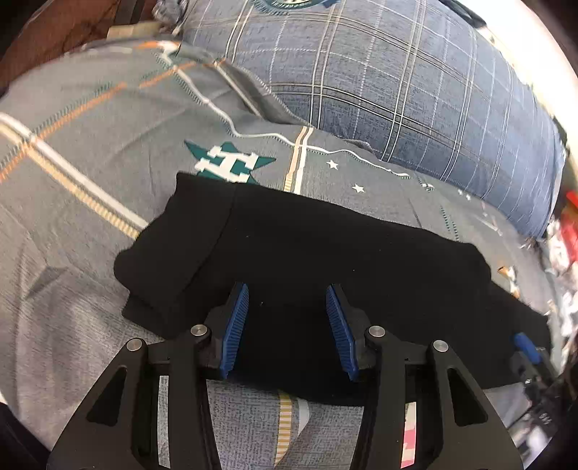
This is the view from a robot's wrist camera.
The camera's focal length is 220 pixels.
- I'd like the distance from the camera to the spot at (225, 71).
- That's 28.8 cm.
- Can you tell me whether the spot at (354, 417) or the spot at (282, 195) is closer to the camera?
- It's the spot at (354, 417).
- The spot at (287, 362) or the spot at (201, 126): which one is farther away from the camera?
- the spot at (201, 126)
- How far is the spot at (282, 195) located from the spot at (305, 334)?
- roughly 9.4 cm
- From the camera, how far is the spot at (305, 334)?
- Approximately 11.2 cm.
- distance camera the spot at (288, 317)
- The camera is 11.6 cm from the spot at (288, 317).
